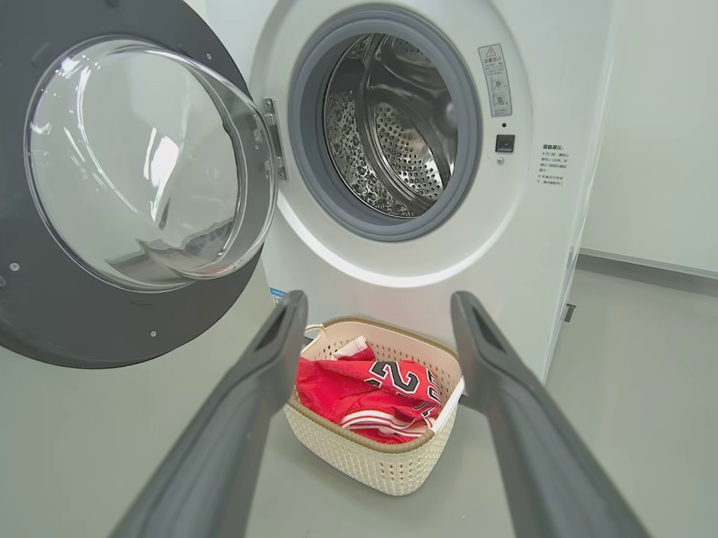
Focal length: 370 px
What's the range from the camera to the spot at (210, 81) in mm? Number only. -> 496
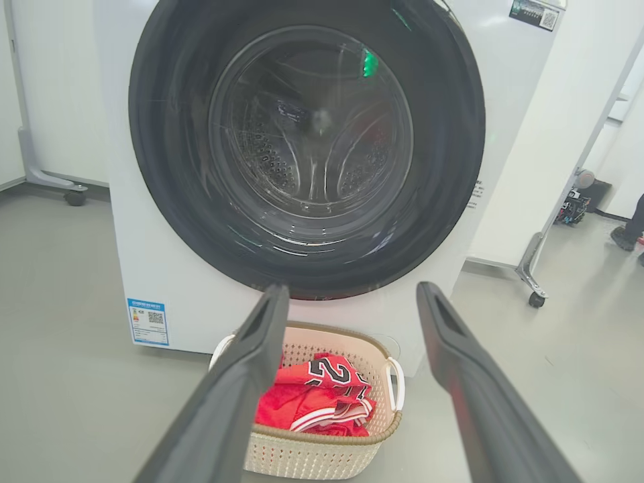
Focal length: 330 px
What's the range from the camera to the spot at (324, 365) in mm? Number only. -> 571
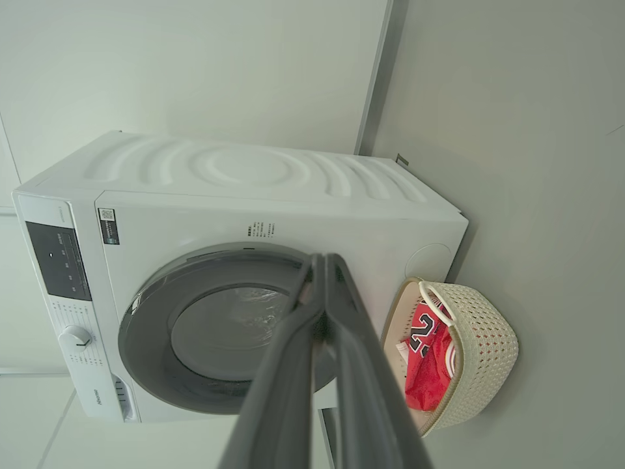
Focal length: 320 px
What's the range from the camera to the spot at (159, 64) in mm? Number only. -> 1055
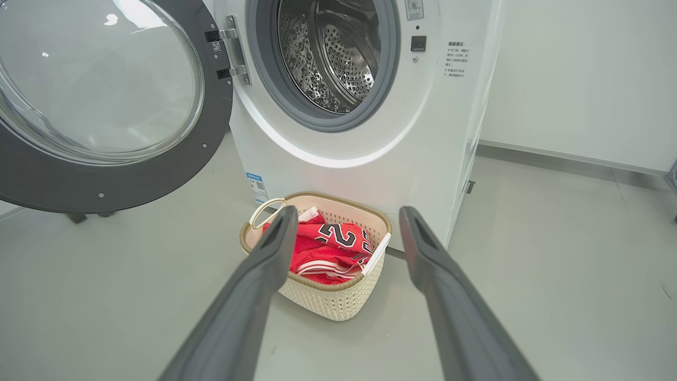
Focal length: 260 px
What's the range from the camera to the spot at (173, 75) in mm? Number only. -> 502
